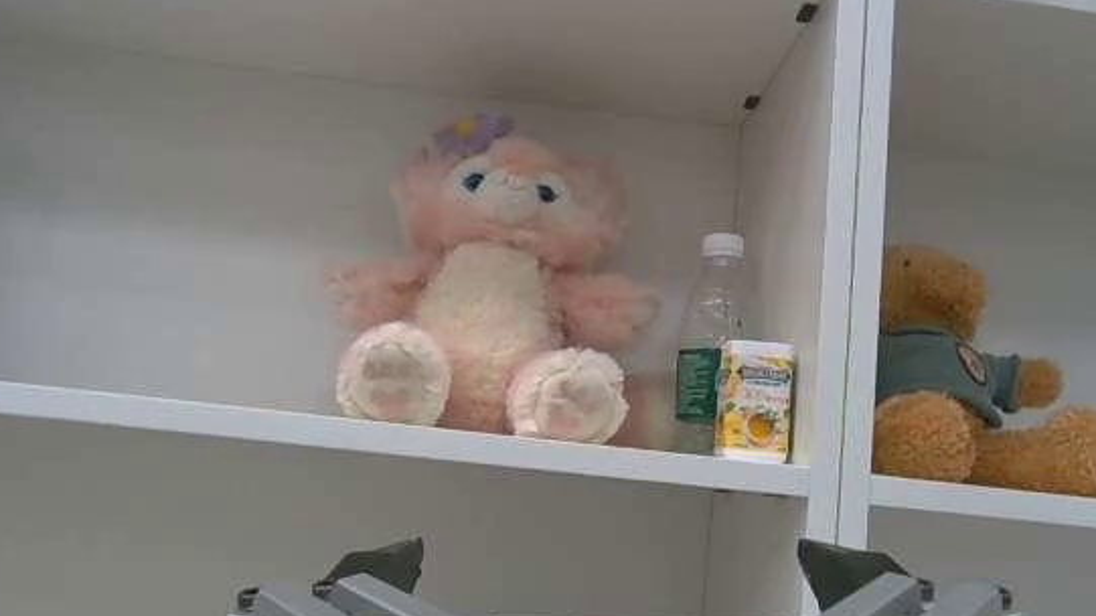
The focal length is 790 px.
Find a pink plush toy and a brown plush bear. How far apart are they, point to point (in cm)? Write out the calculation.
Pink plush toy: pixel (491, 325), depth ≈ 56.3 cm
Brown plush bear: pixel (1076, 452), depth ≈ 53.2 cm
Gap across the image ≈ 41.0 cm
Depth gap = 56.3 − 53.2 = 3.1 cm
Distance = √(gap across the image² + depth gap²) = √(41.0² + 3.1²) = 41.1 cm
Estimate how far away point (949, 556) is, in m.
0.72
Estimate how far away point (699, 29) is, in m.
0.60
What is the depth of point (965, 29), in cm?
56.1
